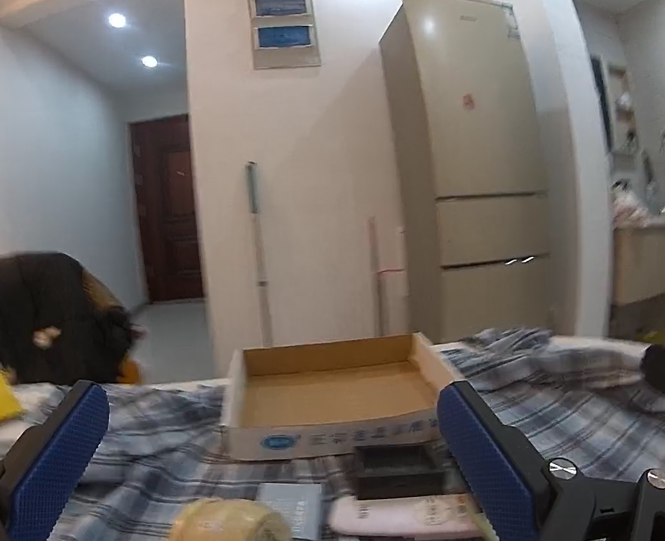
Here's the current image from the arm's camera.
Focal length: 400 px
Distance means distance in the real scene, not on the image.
- Measure how far the spot at column 602, row 298 and the spot at column 483, row 261 are from each other.
- Estimated: 0.82 meters.
- I'd like to know how much farther the spot at column 106, row 58 is than the spot at column 206, row 8 from where the camera is.
- Around 1.06 meters, I think.
- How far is the spot at column 441, row 119 away from the spot at column 206, row 8?
- About 1.28 meters, straight-line.
- The spot at column 441, row 119 vs the spot at column 603, row 235: is the first one farther from the camera?
- no
- How far does the camera sit from the spot at column 602, row 298?
- 1.63 meters, roughly.
- How far is the spot at column 483, row 261 from where the picture was taken?
- Around 1.42 meters.
- how far is it the spot at column 599, row 382 to the spot at column 603, row 235
- ~1.59 meters
- What distance is the spot at column 599, row 382 from the camera at?
- Depth: 0.37 meters.
